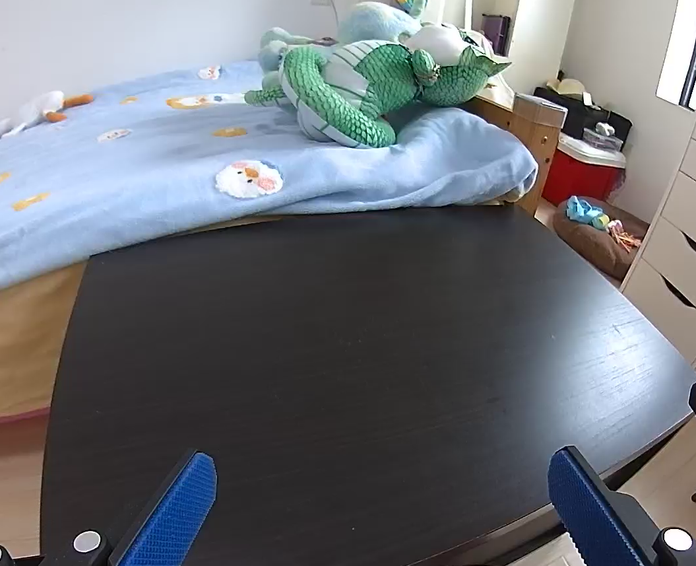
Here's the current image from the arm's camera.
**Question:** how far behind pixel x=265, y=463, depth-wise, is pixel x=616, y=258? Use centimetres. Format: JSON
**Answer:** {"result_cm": 89.6}

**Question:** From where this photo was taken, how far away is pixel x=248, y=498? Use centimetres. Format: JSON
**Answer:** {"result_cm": 20.8}

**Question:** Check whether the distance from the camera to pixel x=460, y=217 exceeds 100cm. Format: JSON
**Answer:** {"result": false}

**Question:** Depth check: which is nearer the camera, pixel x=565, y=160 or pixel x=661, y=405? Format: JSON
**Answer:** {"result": "pixel x=661, y=405"}

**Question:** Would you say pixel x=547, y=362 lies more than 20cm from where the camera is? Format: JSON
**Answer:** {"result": true}

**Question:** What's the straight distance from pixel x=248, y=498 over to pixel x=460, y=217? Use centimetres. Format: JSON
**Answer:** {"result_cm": 42.7}

